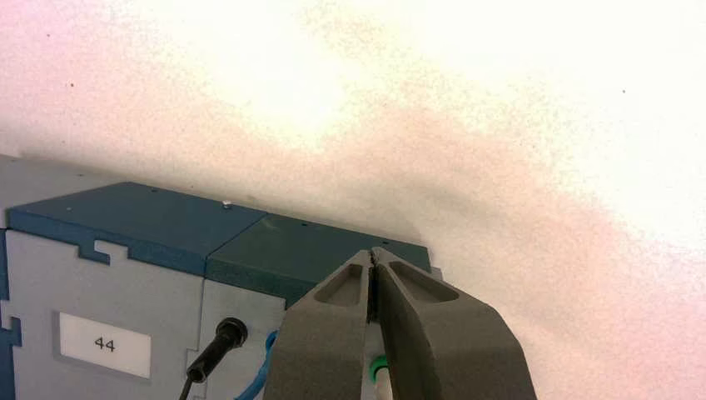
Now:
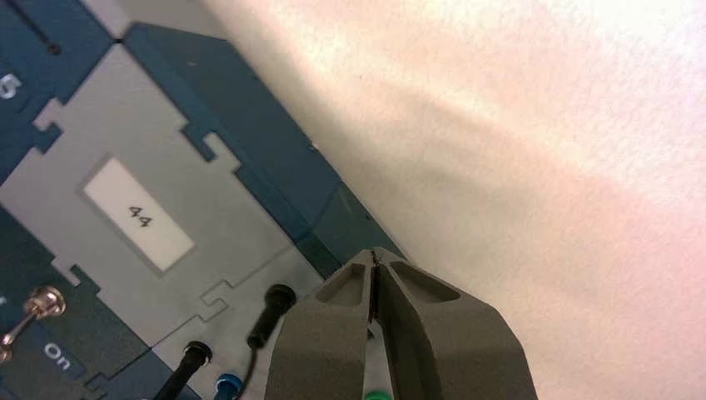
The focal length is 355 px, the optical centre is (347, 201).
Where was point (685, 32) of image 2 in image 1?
[660, 270]
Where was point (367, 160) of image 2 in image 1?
hidden
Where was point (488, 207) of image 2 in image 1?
hidden
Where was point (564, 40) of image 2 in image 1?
[564, 263]
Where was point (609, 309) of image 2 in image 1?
out of view
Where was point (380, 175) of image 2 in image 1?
hidden
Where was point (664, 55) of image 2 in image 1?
[645, 284]
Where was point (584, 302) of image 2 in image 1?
out of view
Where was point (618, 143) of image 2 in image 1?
[609, 345]
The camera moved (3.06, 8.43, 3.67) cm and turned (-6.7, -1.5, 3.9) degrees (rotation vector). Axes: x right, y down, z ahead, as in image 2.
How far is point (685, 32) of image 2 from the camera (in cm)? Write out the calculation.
Match in image 1: (660, 270)
Lens distortion: small
With the camera's turn undone = (660, 270) rotated by (6.7, 1.5, -3.9) degrees = (675, 207)
Disparity in y = 207 - 32 = 175 px
Pixels from centre = 207 - 201 = 6 px
Depth = (focal length * move down - pixels from centre * move ahead) / disparity = (355 * 8.43 - 6 * 3.67) / 175 = (2992.65 - 22.02) / 175 = 2970.63 / 175 = 17.0 cm
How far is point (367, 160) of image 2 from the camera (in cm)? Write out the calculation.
Match in image 1: hidden, so can't triangulate
Depth ≈ 21.1 cm
